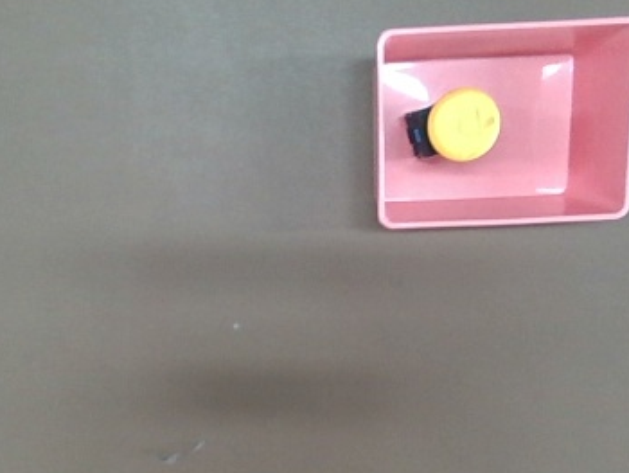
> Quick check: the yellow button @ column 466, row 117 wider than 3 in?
No.
